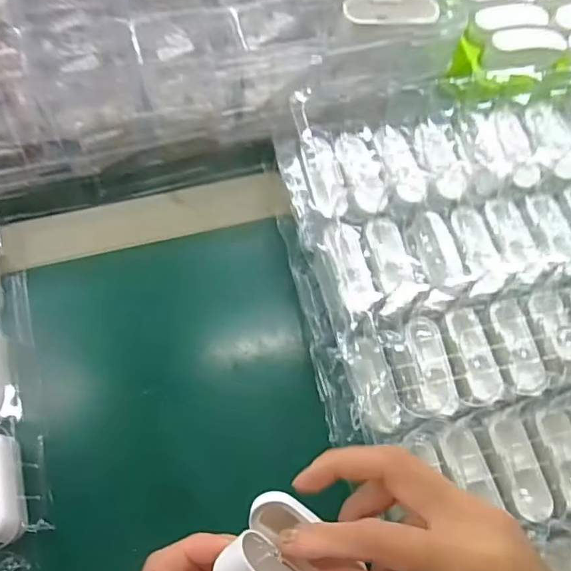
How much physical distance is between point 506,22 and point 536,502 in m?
0.389

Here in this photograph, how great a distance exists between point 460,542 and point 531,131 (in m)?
0.348

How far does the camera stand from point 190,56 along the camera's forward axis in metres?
0.412

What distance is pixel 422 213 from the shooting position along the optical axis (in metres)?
0.395

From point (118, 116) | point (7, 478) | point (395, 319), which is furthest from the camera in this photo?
point (118, 116)

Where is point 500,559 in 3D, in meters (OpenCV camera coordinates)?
(0.078, 0.101, 0.189)

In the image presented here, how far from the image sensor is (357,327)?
1.123 feet

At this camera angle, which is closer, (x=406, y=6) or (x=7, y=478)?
(x=7, y=478)

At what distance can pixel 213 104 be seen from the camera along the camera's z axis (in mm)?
416

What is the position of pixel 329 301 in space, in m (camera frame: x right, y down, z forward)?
(0.028, 0.012, 0.354)

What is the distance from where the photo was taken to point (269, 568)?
9.00 inches

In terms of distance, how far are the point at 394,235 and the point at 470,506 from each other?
216 mm

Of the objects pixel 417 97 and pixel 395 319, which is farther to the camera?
pixel 417 97

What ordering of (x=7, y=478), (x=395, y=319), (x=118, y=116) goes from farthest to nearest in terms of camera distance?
(x=118, y=116), (x=395, y=319), (x=7, y=478)

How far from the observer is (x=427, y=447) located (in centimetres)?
32.3

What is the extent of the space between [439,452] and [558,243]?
17.6 cm

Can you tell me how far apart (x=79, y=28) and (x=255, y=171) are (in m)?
0.166

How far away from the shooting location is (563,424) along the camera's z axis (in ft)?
1.144

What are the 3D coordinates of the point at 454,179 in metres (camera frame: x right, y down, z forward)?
(0.120, -0.073, 0.411)

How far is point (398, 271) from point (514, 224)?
0.094m

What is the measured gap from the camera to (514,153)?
42.9 cm

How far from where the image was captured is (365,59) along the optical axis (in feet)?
1.408
